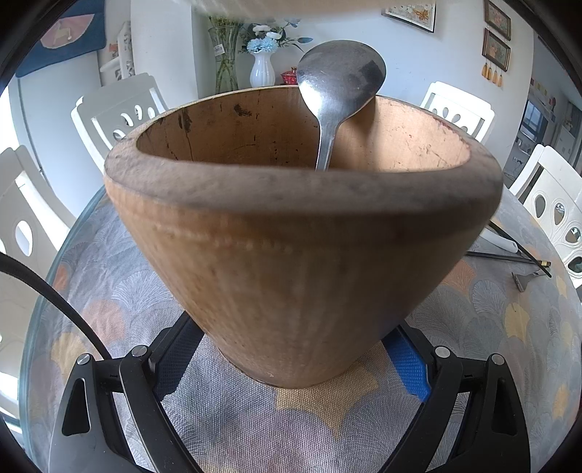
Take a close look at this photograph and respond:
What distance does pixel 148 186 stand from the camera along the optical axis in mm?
26

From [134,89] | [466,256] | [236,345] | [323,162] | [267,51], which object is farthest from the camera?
[267,51]

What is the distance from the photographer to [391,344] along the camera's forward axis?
85 millimetres

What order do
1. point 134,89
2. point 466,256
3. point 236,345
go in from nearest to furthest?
point 236,345 < point 466,256 < point 134,89

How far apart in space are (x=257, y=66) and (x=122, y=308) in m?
0.836

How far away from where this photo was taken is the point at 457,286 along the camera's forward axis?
147 mm

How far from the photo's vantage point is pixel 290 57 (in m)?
0.640

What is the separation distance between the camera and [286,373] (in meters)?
0.076

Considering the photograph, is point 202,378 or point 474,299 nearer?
point 202,378

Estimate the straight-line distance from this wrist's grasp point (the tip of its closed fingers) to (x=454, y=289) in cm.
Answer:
13.9

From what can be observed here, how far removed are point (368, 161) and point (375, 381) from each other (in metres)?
0.118

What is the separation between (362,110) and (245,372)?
0.446ft

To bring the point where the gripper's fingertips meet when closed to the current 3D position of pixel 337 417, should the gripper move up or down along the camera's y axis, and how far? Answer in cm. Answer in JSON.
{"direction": "down", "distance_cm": 5.9}

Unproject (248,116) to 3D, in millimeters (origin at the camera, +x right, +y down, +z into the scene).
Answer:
(-16, -50, 77)

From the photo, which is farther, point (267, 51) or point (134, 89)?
point (267, 51)

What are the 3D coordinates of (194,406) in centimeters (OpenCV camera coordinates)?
(-5.2, 9.0, 9.0)

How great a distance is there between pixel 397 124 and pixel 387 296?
0.206 ft

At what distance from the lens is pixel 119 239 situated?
0.563 ft

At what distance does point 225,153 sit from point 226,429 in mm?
134

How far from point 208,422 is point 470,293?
0.214 metres

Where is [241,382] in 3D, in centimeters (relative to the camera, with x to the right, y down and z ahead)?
(-2.6, 7.7, 10.5)

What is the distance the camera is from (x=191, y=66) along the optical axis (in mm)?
519

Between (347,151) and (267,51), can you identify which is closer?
(347,151)

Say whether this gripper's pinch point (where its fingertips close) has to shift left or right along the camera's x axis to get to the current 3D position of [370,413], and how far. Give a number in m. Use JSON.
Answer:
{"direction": "right", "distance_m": 0.046}

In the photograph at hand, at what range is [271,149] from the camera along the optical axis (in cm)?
9.1

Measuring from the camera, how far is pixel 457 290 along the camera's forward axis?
0.144 meters

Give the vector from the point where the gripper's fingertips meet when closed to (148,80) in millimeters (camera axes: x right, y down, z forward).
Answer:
(-432, -538, 317)
